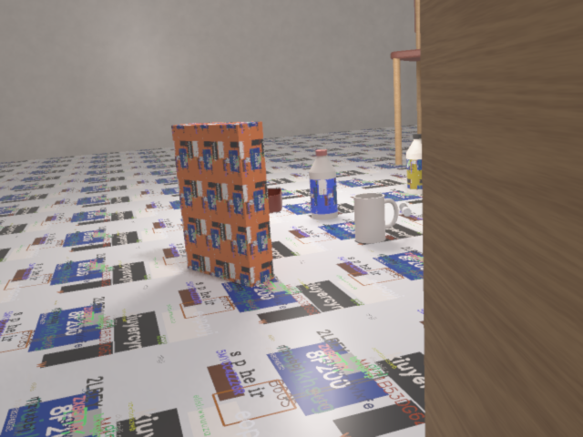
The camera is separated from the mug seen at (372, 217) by 44.7 inches.
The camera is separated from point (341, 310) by 31.7 inches.
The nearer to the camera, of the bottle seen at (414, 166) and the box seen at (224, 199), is the box.
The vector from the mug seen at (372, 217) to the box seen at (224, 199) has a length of 13.8 inches.
